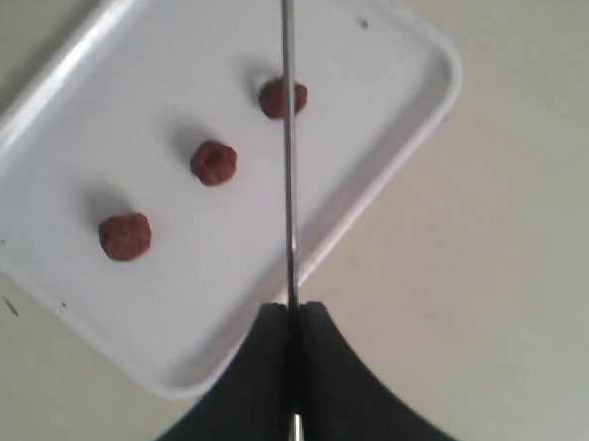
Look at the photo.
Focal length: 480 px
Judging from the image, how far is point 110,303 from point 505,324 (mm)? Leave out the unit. 226
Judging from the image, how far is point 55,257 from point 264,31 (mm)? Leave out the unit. 180
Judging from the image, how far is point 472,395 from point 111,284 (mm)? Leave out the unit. 215
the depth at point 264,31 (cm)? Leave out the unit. 28.2
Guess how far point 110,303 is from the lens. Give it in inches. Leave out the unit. 11.2
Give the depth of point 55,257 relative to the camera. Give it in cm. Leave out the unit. 28.4
